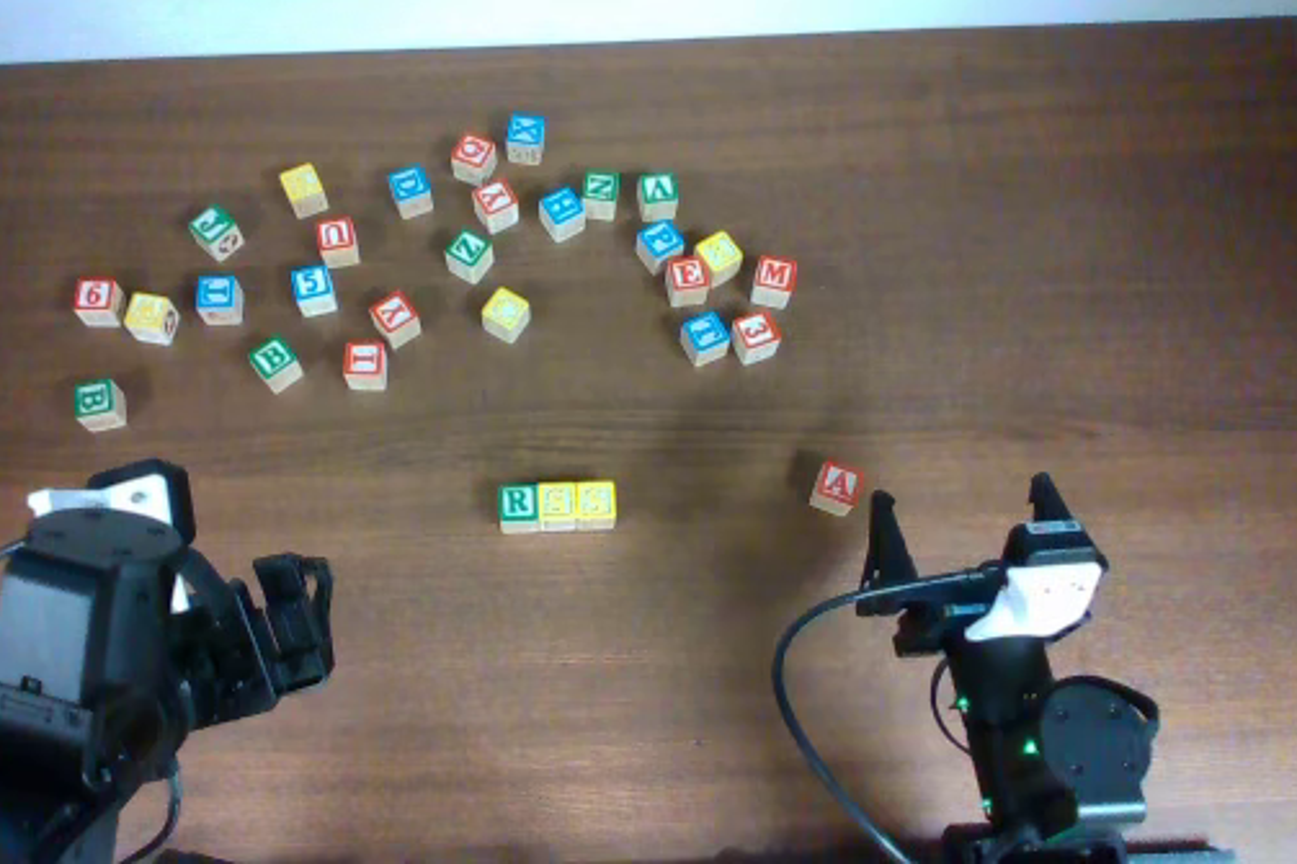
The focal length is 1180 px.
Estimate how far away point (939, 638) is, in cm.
72.2
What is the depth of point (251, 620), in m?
0.557
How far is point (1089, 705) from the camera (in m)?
0.606
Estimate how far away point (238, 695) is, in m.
0.563
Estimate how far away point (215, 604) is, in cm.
55.6
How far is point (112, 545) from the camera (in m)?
0.450
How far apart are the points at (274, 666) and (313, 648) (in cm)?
2.1
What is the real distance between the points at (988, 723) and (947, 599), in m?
0.073
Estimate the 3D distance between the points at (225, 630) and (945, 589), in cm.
41.5
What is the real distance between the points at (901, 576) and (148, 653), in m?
0.440
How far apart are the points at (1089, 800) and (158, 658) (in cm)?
45.0
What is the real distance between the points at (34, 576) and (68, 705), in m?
0.050
